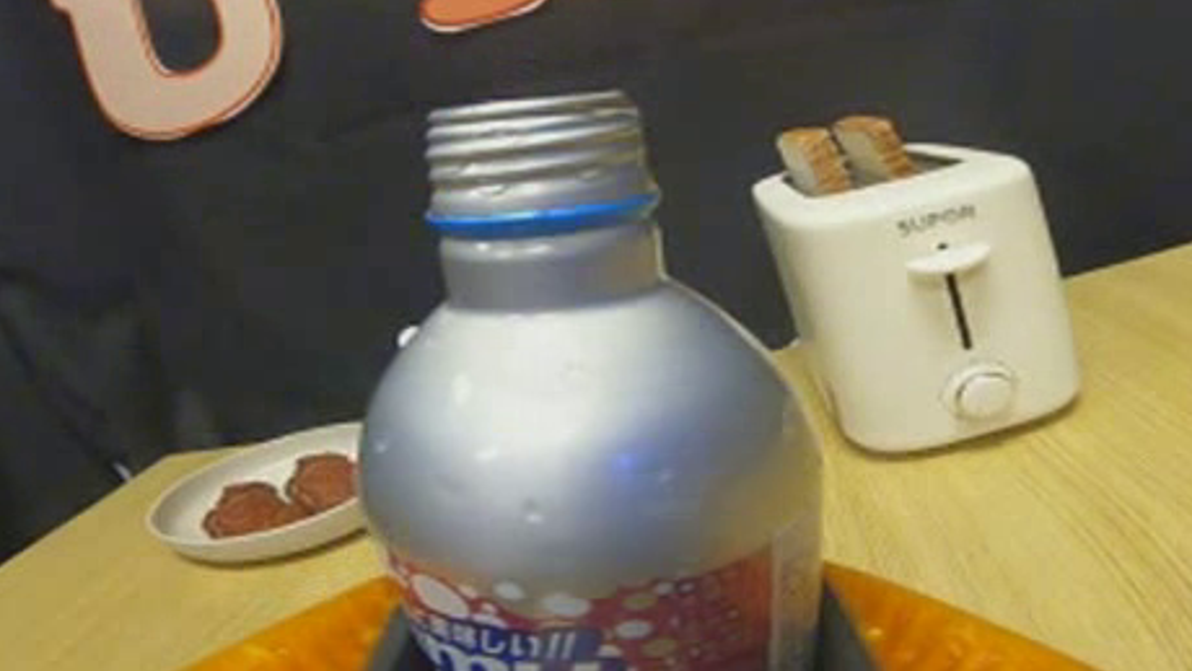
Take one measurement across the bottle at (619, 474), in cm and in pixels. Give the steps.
True span ≈ 6.0 cm
Edge pixels: (361, 474), (820, 474)
Span in pixels = 820 - 361 = 459 px
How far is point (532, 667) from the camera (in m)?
0.101
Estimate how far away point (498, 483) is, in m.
0.096
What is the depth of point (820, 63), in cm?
70.4
